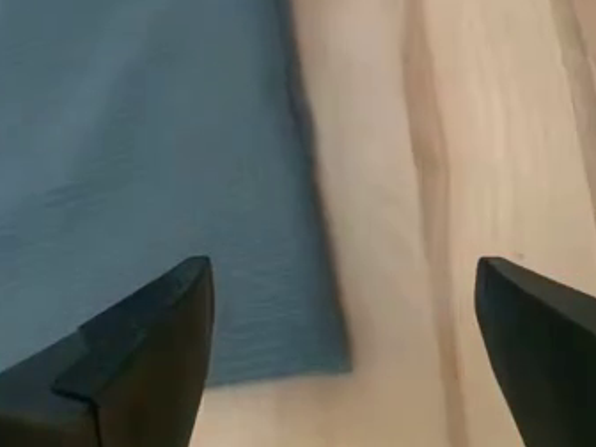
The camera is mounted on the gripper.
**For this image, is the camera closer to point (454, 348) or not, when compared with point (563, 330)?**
No

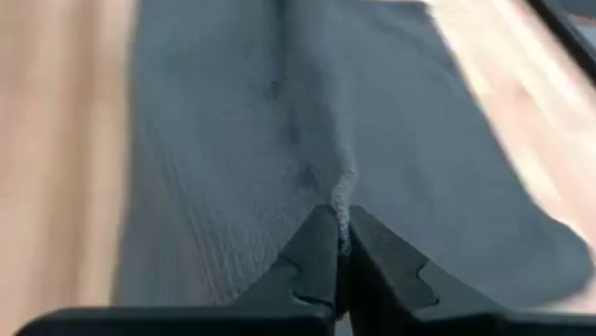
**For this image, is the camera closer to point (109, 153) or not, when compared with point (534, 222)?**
Yes

